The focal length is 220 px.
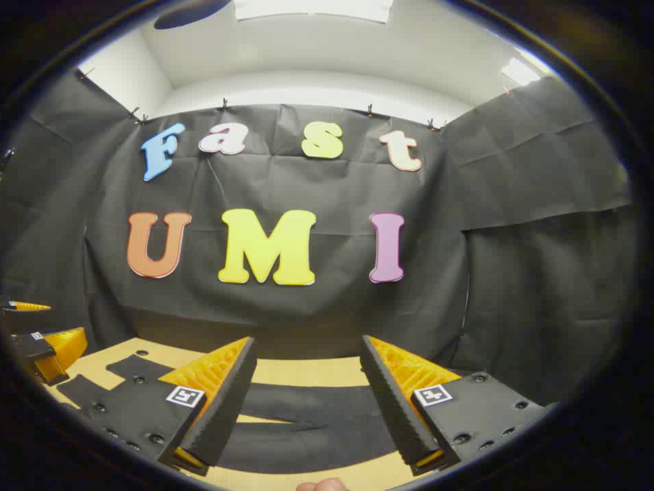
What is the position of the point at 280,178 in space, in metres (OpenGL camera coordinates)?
(-0.176, 0.295, -0.789)

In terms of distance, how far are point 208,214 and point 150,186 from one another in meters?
0.317

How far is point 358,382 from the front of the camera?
554mm

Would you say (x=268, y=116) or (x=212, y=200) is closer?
(x=212, y=200)

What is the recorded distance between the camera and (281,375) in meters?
0.599

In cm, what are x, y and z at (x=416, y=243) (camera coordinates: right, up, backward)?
(38.1, 1.3, -86.9)

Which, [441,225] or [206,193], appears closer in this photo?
[206,193]

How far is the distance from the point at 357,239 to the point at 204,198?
1.995ft

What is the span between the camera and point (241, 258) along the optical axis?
0.705 m

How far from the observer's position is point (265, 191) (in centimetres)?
76.3

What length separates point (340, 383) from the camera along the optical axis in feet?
1.813

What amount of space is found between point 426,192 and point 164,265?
1131mm

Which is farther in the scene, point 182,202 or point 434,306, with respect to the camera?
point 434,306

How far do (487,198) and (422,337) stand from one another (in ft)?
2.453

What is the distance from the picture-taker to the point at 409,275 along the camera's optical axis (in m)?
0.846

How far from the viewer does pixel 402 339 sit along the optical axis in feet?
2.690

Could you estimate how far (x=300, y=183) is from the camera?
806mm
